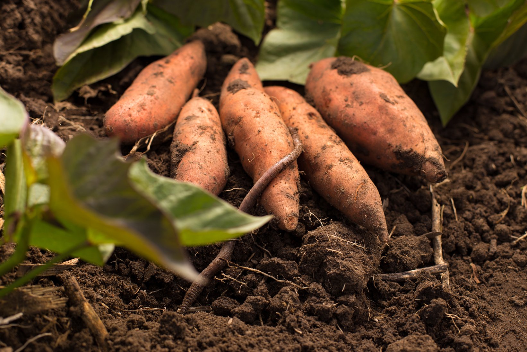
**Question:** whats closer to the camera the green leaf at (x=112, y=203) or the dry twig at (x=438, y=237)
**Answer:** The green leaf

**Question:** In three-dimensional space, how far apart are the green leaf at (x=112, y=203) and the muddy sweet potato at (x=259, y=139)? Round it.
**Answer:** About 21 cm

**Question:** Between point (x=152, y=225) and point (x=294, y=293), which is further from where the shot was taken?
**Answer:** Point (x=294, y=293)

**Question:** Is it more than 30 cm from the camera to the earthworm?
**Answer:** Yes

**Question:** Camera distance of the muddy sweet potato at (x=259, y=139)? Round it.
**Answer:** About 53 cm

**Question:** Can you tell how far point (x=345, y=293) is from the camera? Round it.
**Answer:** About 47 cm

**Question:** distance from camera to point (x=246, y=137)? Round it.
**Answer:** About 54 cm

